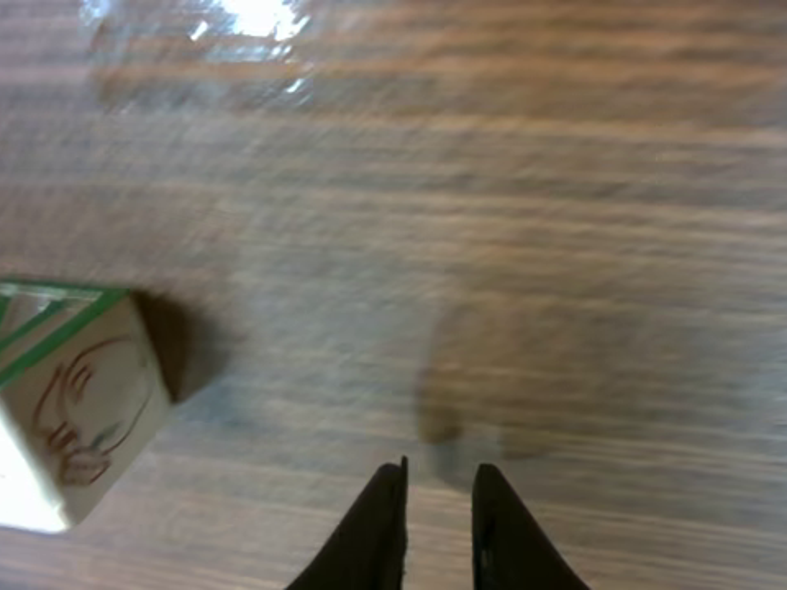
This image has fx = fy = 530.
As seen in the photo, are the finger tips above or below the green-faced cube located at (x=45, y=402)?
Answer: Below
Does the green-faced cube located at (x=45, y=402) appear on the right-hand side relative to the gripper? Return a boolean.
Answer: False
